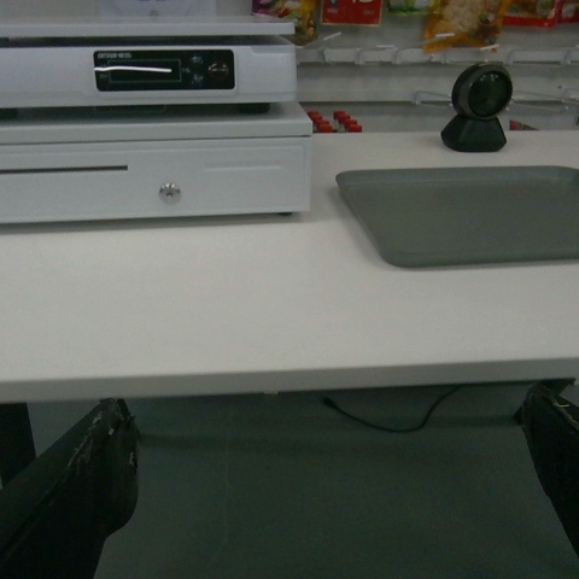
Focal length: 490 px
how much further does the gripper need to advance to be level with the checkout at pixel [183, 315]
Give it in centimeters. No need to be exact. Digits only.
26
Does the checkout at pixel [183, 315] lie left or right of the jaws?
left
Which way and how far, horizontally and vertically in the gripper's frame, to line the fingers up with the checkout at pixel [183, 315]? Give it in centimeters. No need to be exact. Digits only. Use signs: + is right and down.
[-8, 14]
